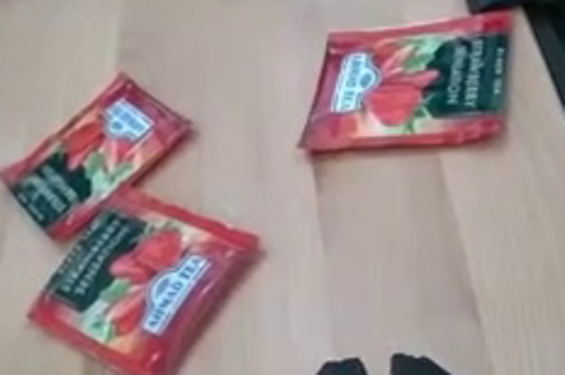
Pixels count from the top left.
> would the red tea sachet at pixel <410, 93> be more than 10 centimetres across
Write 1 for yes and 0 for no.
0
